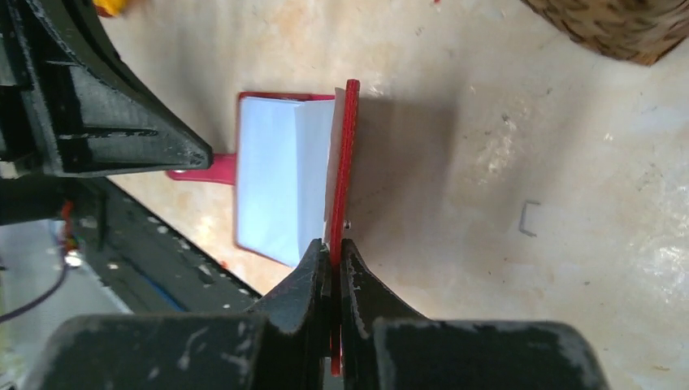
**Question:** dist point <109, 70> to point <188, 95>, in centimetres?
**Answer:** The distance is about 6.9 cm.

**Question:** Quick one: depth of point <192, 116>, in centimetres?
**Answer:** 25.9 cm from the camera.

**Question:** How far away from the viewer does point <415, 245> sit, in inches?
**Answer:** The camera is 6.8 in from point <415, 245>.

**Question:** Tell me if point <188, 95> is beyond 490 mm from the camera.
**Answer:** no

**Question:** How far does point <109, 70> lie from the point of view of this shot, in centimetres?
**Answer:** Depth: 19.1 cm.

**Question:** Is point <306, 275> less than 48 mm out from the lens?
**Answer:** no

